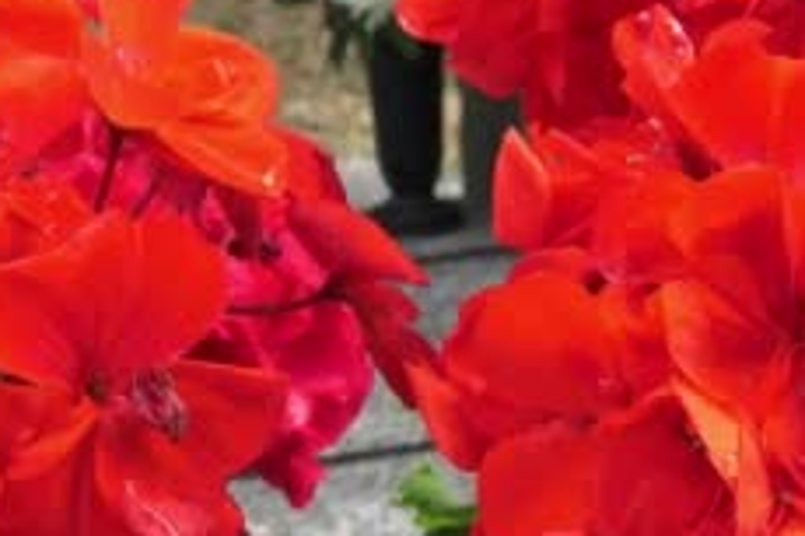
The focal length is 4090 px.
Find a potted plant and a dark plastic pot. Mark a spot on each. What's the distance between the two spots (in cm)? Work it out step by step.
Potted plant: pixel (365, 26), depth ≈ 473.8 cm
Dark plastic pot: pixel (411, 134), depth ≈ 473.3 cm
Difference across the image ≈ 13.7 cm
Depth difference = 473.8 - 473.3 = 0.5 cm
Distance = √(difference across the image² + depth difference²) = √(13.7² + 0.5²) = 13.7 cm
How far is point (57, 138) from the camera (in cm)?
221.0
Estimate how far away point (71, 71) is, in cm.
220.1
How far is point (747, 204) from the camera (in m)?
2.17
